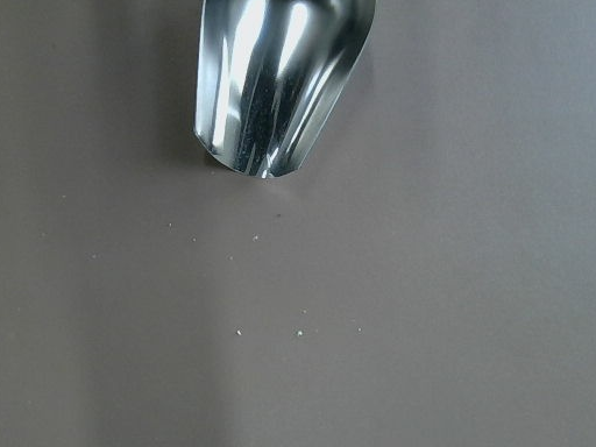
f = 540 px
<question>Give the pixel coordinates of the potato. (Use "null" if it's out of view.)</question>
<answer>null</answer>
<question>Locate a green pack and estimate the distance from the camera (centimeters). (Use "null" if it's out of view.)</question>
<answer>null</answer>
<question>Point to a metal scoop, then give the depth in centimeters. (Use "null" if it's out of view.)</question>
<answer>x=283, y=66, 32.2 centimetres</answer>
